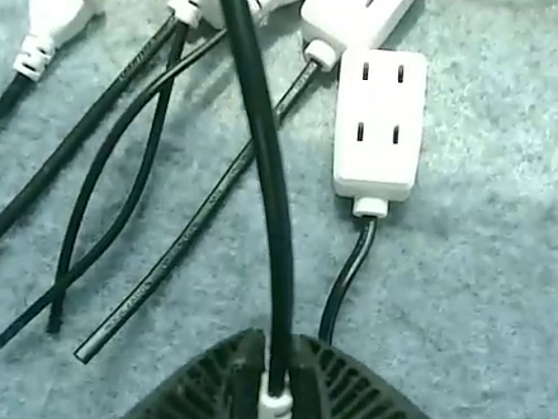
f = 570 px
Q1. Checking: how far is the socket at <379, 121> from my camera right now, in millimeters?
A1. 190

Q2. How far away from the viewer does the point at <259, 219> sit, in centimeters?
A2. 20.4

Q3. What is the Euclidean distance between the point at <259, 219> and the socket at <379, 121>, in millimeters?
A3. 54

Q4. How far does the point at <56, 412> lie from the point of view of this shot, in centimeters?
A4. 19.1

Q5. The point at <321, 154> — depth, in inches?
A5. 8.2

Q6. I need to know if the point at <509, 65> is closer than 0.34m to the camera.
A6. Yes.

